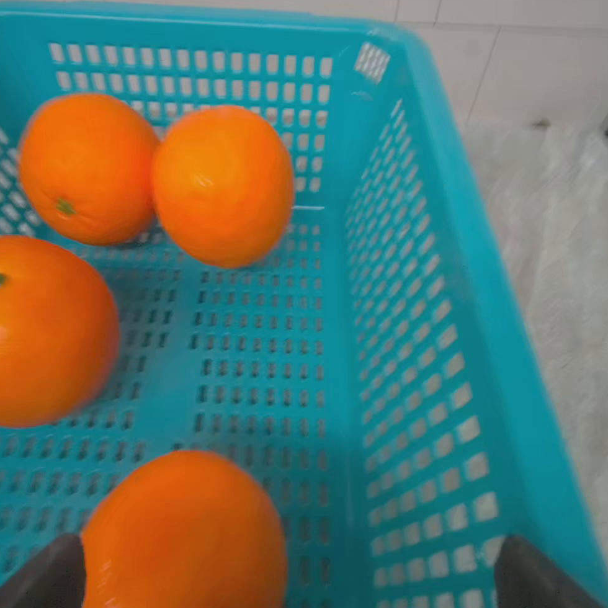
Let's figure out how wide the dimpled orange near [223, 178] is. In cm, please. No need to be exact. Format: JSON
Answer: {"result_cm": 7}
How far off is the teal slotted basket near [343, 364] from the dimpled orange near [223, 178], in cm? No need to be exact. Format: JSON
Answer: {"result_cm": 11}
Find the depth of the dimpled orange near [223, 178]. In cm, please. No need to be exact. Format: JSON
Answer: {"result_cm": 20}
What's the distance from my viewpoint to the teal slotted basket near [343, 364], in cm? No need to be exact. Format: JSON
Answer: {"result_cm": 23}
